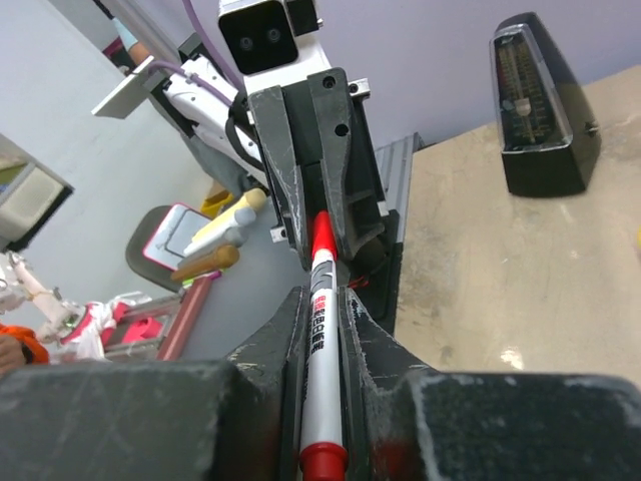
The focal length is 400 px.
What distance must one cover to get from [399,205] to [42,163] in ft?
6.99

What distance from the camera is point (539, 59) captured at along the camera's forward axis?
39.7cm

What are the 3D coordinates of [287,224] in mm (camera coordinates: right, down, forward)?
(-26, -14, 250)

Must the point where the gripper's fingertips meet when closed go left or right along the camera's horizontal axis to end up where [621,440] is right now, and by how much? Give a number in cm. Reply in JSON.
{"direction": "right", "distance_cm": 2.5}

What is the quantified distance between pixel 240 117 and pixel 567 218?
0.38m

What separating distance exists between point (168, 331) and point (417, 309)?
562 mm

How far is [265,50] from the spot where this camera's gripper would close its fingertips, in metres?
0.17

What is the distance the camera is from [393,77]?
666 millimetres

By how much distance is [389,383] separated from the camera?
0.07 metres

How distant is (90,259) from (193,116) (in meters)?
2.02

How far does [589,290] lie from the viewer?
1.289ft

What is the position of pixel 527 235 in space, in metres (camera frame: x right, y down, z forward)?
(0.241, -0.013, 0.475)

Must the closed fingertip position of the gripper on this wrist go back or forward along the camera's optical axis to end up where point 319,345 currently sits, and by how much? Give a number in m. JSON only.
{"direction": "back", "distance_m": 0.039}

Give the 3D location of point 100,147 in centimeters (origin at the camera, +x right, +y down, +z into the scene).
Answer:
(-130.4, -56.5, 223.4)

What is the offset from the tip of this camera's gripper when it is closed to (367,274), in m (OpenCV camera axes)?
(0.058, 0.022, 0.430)

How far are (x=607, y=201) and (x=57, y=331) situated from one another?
1085mm

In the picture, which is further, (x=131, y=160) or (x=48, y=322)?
(x=131, y=160)

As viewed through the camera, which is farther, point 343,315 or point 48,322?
point 48,322

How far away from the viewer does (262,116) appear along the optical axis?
0.23 metres

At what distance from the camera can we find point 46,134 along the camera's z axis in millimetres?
2053

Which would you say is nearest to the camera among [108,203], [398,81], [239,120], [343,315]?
[343,315]

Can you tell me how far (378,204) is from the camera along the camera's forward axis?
9.81 inches

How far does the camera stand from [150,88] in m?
0.44

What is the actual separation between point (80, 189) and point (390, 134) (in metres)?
2.01

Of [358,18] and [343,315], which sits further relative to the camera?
[358,18]

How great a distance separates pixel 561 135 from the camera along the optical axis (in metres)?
0.43

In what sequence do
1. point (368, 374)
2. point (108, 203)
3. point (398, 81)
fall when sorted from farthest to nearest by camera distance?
point (108, 203) → point (398, 81) → point (368, 374)
